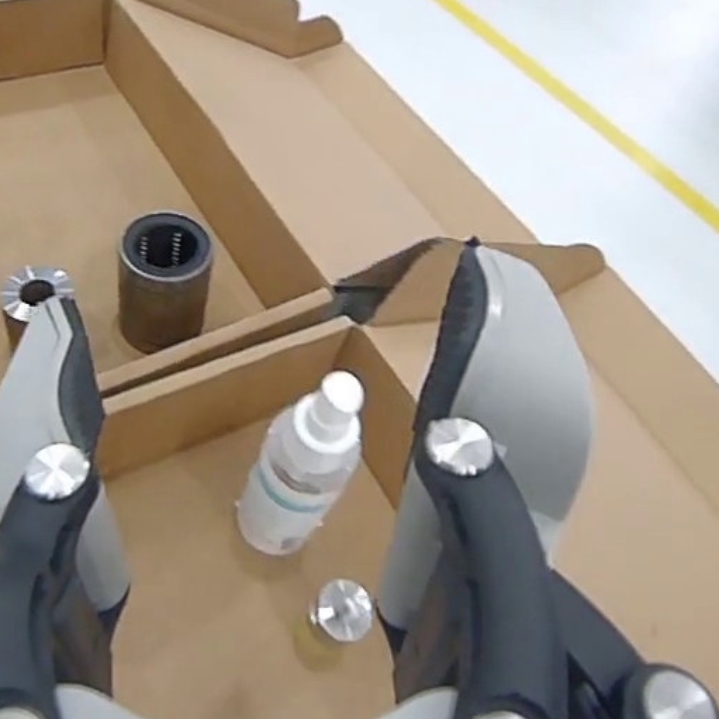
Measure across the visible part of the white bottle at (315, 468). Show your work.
Actual size ≈ 4.0 cm
Edges: (263, 442), (348, 485)
Size in pixels = √((348 - 263)² + (485 - 442)²) = 95 px
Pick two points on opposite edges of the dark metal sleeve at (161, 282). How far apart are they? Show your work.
Actual size ≈ 4.8 cm
Edges: (118, 282), (210, 282)
Size in pixels = 210 - 118 = 92 px
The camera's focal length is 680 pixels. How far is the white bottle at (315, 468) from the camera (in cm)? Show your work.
Depth = focal length · actual size / size in pixels = 680 · 4.0 / 95 = 28.6 cm
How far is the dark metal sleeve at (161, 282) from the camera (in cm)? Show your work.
Depth = focal length · actual size / size in pixels = 680 · 4.8 / 92 = 35.5 cm
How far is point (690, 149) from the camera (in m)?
1.898
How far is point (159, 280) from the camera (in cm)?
35.0
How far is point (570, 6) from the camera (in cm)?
232.7
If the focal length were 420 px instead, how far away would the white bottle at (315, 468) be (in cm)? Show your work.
Depth = focal length · actual size / size in pixels = 420 · 4.0 / 95 = 17.7 cm
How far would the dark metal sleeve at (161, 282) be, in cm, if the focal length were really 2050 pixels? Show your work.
Depth = focal length · actual size / size in pixels = 2050 · 4.8 / 92 = 107.0 cm
